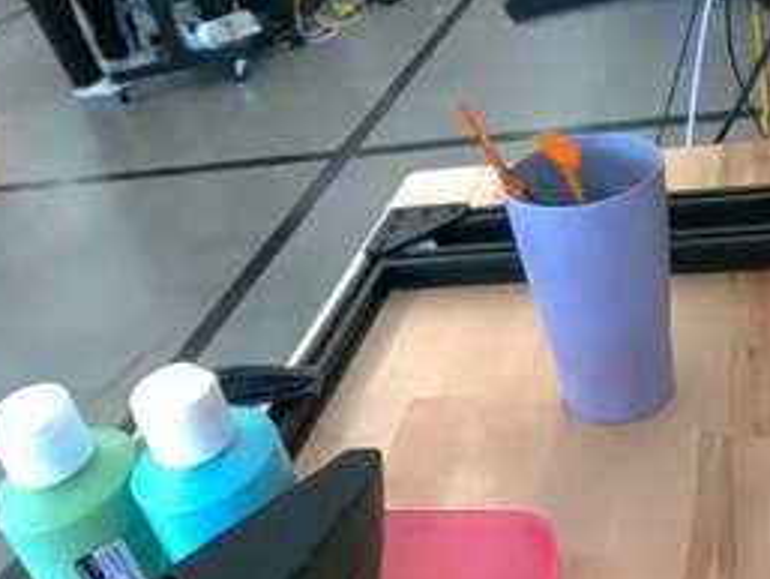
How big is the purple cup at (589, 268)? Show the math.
True size: about 14.2 cm
Edges: (583, 139), (598, 421)
Size in pixels = sqrt((598 - 583)^2 + (421 - 139)^2) = 282 px
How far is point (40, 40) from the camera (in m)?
5.141
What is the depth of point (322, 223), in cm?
275.8
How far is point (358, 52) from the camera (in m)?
3.991
